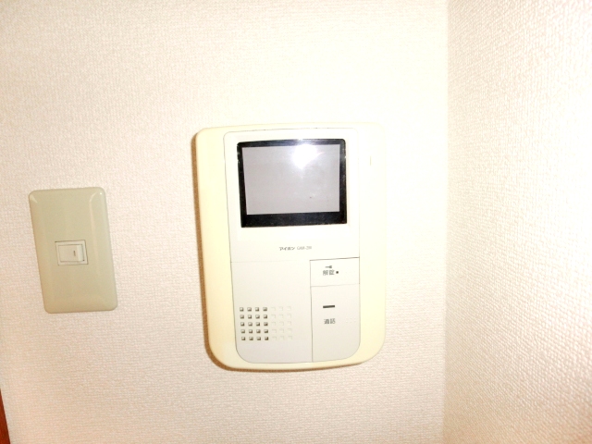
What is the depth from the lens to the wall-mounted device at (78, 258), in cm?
38.8
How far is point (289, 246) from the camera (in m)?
0.357
